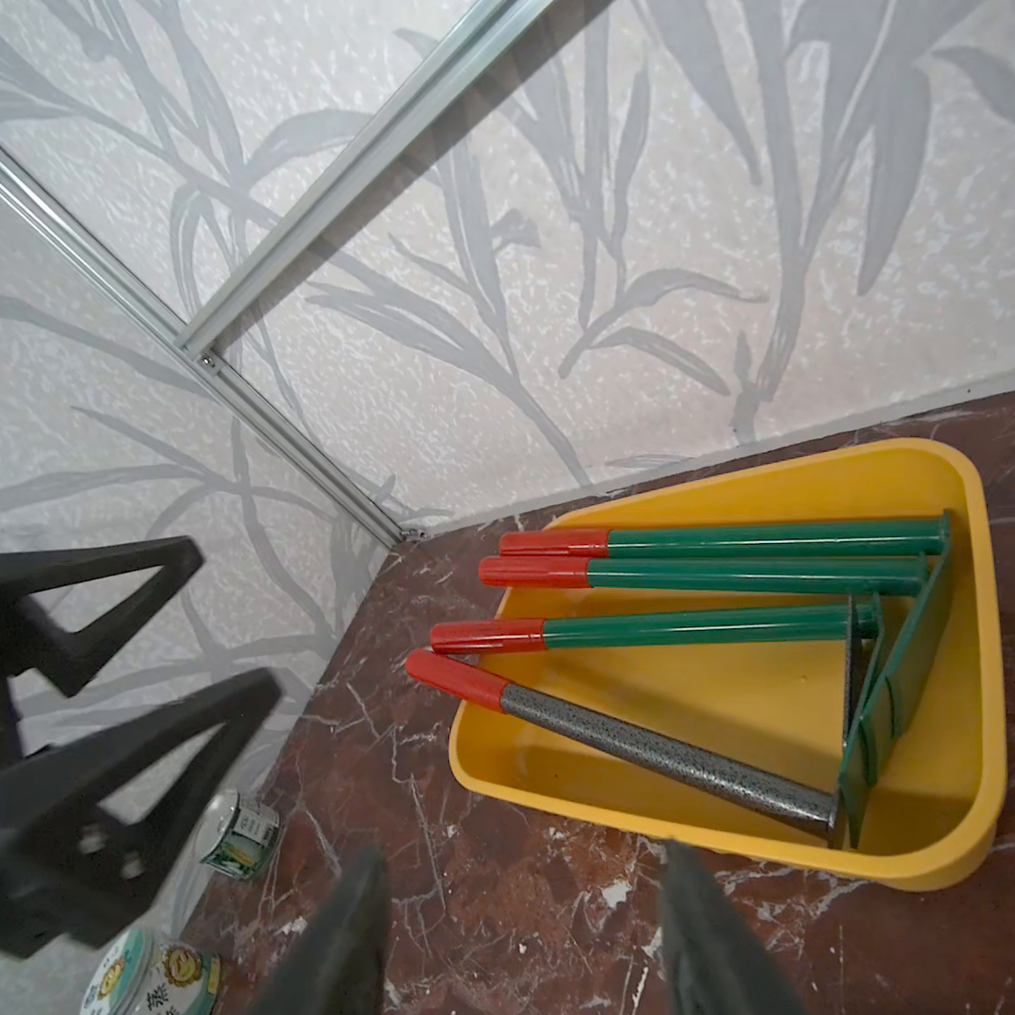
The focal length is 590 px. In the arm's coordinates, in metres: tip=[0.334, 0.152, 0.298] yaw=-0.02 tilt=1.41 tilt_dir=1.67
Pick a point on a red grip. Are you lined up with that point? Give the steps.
Red grip: at (466, 682)
Where the gripper would land if lowered vertically: below the picture
Gap right in the picture ≈ -0.203 m
Gap up in the picture ≈ 0.255 m
Picture right, in the arm's axes = (cos(yaw), sin(yaw)) = (cos(-0.02), sin(-0.02)) = (1.000, -0.020)
Picture up, in the arm's axes = (-sin(yaw), cos(yaw)) = (0.020, 1.000)
Move = gap right × picture right + gap up × picture up = -0.203 × (1.000, -0.020) + 0.255 × (0.020, 1.000) = (-0.198, 0.259) m
Target = tip + move = (0.334, 0.152) + (-0.198, 0.259) = (0.136, 0.411) m
Distance to move = √((-0.198)² + 0.259²) = 0.326 m
Lined up (within 0.02 m)? 0.326 ≥ 0.02, so no
